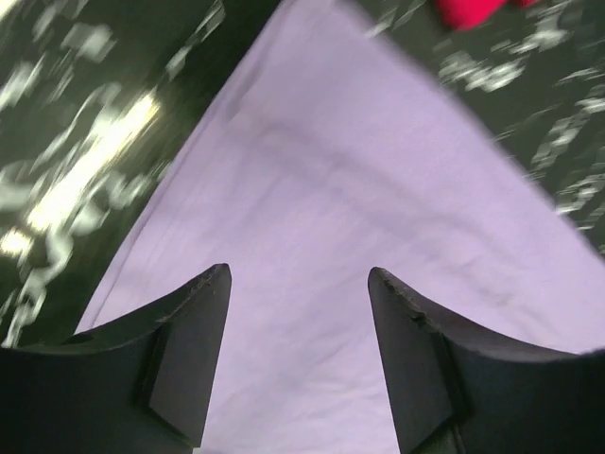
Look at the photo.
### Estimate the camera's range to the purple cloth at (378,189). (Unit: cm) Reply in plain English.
Somewhere near 28.1 cm.

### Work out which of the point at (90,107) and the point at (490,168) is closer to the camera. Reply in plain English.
The point at (90,107) is the nearer one.

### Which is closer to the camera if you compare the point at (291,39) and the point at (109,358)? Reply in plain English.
Pretty sure it's the point at (109,358).

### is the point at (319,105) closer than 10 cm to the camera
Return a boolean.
false

